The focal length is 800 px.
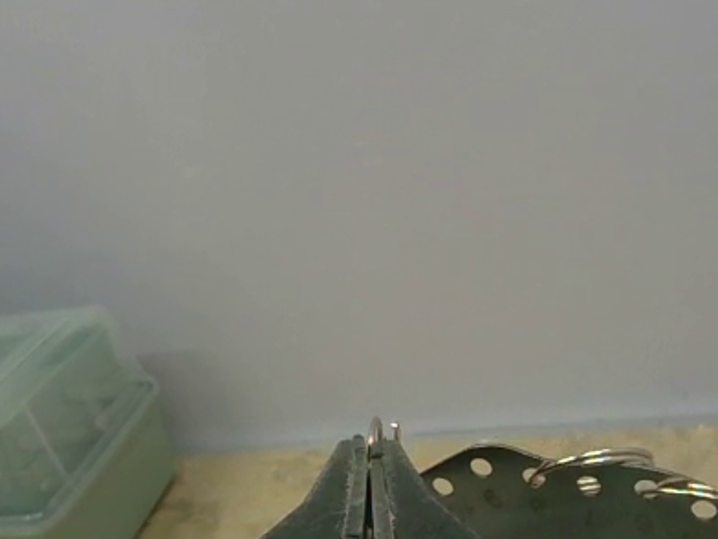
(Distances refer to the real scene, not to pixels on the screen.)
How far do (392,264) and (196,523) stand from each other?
0.314 meters

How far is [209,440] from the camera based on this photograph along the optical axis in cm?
88.8

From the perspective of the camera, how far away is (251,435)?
0.879 m

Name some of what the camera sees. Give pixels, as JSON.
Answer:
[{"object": "keyring", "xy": [588, 495]}]

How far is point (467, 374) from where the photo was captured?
2.609 ft

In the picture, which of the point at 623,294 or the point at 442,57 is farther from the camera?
the point at 623,294

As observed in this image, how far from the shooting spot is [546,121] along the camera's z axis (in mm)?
665

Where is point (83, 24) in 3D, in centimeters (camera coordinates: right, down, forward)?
(-24.5, -21.8, 71.9)

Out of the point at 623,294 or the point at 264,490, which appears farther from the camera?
the point at 264,490

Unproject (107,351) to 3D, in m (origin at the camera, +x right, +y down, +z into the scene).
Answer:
(-0.237, 0.077, 0.755)

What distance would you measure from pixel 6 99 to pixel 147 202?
16.2 cm

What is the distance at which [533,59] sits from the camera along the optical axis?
64.6cm

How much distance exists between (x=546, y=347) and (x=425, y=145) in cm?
22.9

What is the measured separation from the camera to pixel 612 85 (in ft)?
2.098

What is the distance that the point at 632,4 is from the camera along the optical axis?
610 millimetres

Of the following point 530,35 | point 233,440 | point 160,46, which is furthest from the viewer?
point 233,440

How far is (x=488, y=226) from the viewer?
28.32 inches

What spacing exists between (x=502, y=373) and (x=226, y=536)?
1.010 ft
